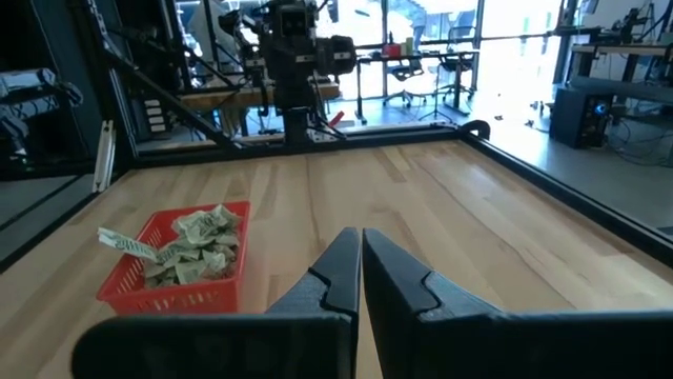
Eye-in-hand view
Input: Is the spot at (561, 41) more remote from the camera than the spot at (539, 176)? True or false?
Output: True
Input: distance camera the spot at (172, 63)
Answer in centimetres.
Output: 183 cm
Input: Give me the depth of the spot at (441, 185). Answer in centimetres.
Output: 55 cm
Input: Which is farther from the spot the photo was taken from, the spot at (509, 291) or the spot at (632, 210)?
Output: The spot at (632, 210)
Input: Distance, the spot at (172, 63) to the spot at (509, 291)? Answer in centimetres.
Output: 198 cm
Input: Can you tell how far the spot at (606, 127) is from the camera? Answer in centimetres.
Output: 298 cm
